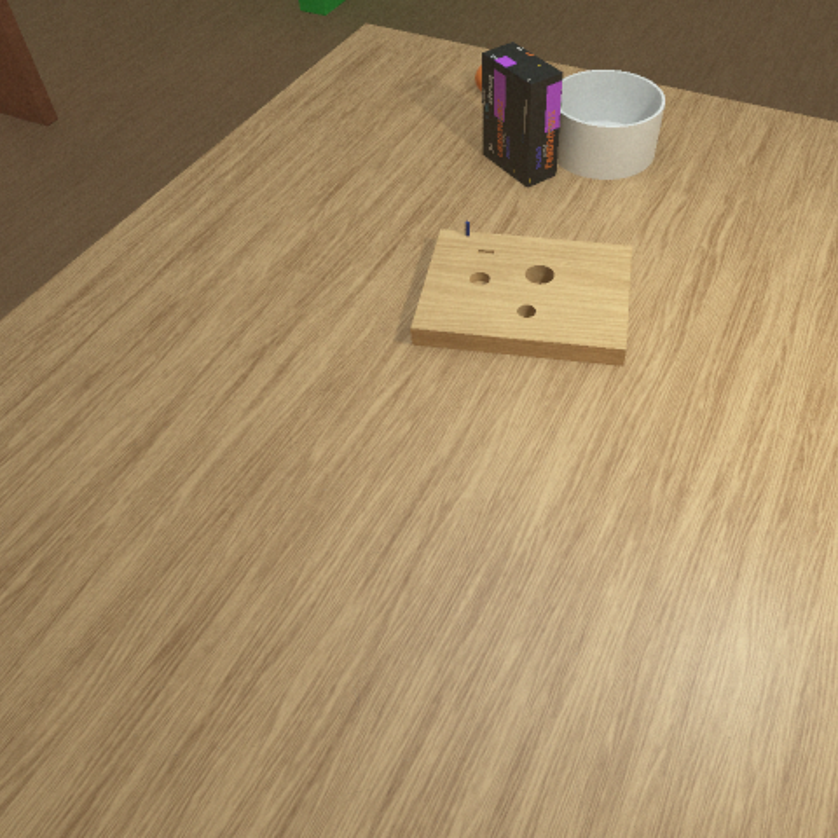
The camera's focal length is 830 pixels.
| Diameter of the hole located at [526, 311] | 0.019 metres |
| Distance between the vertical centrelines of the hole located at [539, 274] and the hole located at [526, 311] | 0.059 metres |
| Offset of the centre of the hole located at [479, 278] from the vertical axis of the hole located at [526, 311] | 0.069 metres |
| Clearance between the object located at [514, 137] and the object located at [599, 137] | 0.015 metres |
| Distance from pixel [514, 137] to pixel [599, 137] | 0.100 metres |
